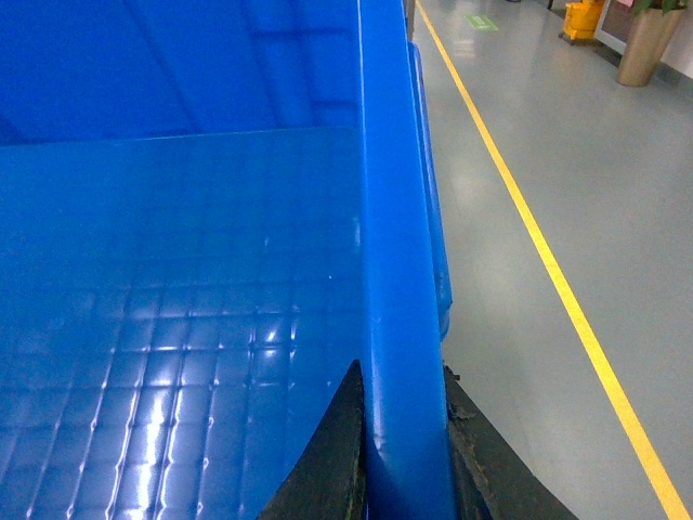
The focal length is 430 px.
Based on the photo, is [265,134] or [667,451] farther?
[667,451]

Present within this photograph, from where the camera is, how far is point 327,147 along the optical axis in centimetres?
31.3

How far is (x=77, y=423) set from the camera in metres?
0.241

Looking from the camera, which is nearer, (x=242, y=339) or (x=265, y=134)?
(x=242, y=339)

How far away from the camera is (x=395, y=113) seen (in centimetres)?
11.8

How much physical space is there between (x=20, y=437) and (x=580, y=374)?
1.448 m

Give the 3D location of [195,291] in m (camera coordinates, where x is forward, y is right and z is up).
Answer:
(0.274, -0.100, -0.015)

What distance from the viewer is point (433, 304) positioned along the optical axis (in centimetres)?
9.1

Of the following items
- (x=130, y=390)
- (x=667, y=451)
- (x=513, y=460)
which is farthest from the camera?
(x=667, y=451)

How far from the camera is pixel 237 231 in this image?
292 millimetres

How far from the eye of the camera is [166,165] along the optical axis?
1.047 feet

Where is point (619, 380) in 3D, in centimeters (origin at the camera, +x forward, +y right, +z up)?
(133.1, 81.7, -34.9)

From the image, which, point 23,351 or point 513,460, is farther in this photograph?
point 23,351

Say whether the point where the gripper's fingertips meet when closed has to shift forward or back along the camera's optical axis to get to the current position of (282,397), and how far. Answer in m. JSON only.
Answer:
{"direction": "forward", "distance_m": 0.135}

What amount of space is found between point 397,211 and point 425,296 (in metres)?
0.022

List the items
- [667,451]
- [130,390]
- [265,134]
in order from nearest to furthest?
[130,390] → [265,134] → [667,451]

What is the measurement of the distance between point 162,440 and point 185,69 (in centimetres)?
22.8

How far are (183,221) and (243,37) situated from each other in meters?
0.124

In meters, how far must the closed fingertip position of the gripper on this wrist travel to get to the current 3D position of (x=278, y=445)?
0.147

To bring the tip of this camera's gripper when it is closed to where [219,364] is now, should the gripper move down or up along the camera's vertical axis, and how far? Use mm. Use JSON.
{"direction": "down", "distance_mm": 33}

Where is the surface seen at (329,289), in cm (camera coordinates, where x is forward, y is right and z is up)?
(26.6, -1.5, -1.3)

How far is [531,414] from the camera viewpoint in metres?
1.265

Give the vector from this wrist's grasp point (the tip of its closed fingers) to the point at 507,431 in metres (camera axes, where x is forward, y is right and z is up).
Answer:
(1.126, 0.424, -0.443)

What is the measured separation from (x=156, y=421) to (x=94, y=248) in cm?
13.3

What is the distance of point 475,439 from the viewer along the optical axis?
0.248 ft

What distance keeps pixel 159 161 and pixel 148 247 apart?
0.071 metres

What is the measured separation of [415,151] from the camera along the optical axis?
4.32 inches
